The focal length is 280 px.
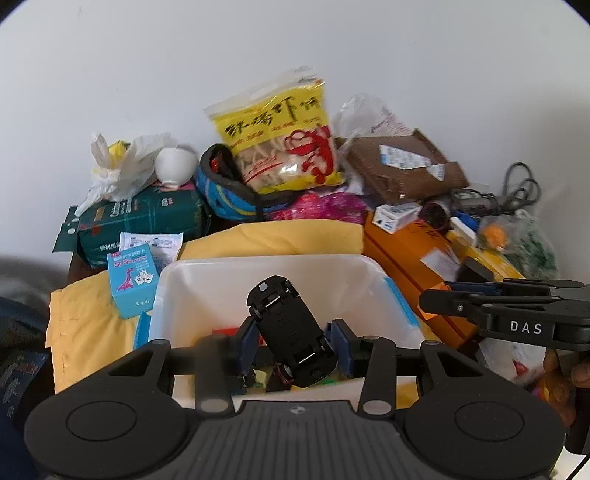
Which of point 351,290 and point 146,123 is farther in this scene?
point 146,123

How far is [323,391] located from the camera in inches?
8.52

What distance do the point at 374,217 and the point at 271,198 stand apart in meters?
0.22

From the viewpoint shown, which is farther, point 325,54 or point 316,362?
point 325,54

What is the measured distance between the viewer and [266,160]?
0.56 metres

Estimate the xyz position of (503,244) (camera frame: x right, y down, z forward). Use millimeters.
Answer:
(408, -34, 421)

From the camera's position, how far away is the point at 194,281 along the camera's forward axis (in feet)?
1.07

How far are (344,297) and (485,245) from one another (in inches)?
12.69

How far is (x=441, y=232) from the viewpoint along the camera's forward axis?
1.834ft

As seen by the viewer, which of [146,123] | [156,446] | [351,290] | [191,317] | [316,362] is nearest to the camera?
[156,446]

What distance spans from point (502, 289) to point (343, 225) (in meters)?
0.36

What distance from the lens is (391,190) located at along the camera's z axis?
0.49m

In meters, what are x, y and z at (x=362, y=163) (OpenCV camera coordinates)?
(0.141, -0.205, 0.536)

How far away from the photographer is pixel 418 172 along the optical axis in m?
0.50

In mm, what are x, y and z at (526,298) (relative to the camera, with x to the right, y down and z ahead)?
(151, 24, 131)

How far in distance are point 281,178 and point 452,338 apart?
46.5 cm

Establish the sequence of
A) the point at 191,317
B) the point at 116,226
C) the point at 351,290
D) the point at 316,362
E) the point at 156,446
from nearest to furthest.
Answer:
the point at 156,446
the point at 316,362
the point at 191,317
the point at 351,290
the point at 116,226

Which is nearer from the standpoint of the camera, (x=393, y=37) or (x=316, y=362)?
(x=316, y=362)

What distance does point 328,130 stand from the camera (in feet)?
1.82

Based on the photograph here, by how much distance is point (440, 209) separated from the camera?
54.7cm

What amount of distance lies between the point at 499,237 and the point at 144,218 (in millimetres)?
687

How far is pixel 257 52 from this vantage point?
0.48 metres

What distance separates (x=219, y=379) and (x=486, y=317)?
150mm
